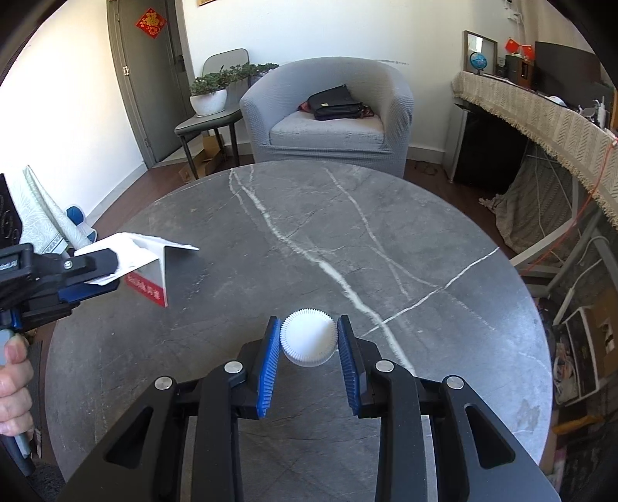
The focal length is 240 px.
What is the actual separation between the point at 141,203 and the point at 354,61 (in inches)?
65.12

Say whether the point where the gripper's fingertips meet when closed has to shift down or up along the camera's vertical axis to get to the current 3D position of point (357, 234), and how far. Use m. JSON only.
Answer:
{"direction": "up", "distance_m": 0.058}

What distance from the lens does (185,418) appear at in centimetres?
6.2

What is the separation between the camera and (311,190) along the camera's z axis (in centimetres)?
24.7

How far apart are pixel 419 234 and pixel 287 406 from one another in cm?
17.0

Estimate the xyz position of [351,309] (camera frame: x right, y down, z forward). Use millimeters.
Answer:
(28, 32, 151)

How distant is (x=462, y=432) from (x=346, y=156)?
3.186 ft

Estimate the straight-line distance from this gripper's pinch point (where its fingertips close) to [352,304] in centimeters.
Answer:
3.8

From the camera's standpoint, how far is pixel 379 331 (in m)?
0.14

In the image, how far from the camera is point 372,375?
0.07 metres

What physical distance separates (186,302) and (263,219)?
10.5 centimetres

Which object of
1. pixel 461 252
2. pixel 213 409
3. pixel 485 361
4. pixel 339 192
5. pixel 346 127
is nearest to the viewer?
pixel 213 409

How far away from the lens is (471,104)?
33.24 inches

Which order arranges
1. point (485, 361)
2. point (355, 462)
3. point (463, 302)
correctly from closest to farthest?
1. point (355, 462)
2. point (485, 361)
3. point (463, 302)

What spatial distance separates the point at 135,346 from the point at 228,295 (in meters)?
0.09

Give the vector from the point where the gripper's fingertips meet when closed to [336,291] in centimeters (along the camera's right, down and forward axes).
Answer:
(1.8, -1.5, 3.2)

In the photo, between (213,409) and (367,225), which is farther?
(367,225)

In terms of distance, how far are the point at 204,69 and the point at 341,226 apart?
5.420ft

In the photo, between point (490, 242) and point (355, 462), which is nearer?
point (355, 462)

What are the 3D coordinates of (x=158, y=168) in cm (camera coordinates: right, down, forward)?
(-142.6, -87.2, 179.6)

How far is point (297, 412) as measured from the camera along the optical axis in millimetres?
110

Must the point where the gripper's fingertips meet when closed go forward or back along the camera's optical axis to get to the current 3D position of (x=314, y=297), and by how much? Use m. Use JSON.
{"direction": "forward", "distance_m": 0.031}

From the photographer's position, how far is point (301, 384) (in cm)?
12.1

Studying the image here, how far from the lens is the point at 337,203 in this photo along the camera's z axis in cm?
23.0

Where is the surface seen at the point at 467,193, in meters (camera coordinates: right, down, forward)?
(0.922, -0.392, 1.116)

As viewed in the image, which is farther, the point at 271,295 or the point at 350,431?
the point at 271,295

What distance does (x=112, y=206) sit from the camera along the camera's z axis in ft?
4.79
